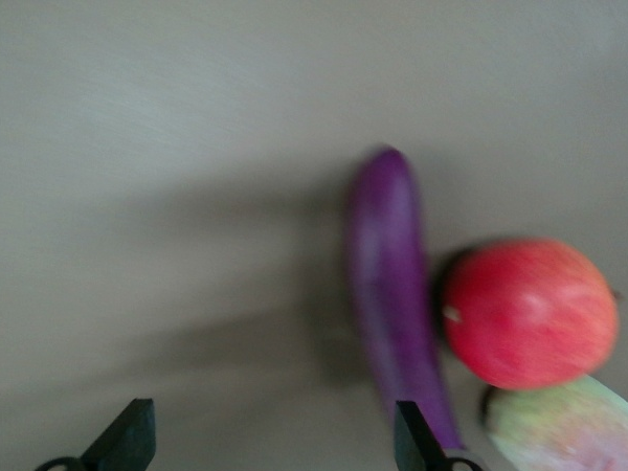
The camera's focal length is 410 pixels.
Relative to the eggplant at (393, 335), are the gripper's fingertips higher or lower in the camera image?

lower

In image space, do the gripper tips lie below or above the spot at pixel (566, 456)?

above

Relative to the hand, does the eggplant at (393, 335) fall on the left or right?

right

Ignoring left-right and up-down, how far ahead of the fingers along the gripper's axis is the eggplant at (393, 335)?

50 mm

